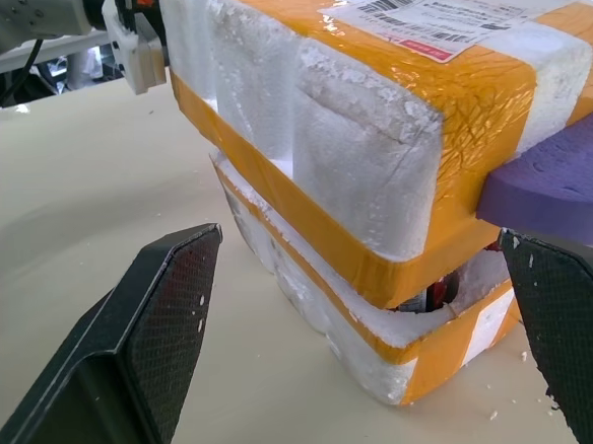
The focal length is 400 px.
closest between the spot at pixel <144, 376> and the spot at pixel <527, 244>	the spot at pixel <144, 376>
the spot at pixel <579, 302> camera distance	71 mm
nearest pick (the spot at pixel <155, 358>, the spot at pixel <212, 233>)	the spot at pixel <155, 358>
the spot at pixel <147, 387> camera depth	64 mm
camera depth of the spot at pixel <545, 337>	82 mm
